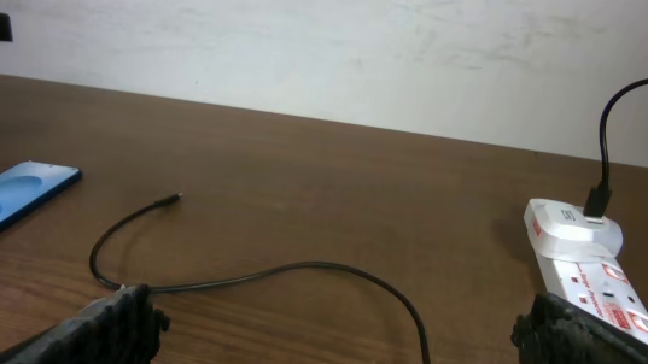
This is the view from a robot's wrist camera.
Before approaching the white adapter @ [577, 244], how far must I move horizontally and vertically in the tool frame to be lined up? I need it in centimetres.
right 19.7 centimetres, down 12.8 centimetres
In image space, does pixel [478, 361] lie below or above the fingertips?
below
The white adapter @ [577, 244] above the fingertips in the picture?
yes
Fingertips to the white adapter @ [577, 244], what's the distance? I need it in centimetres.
31.1 centimetres
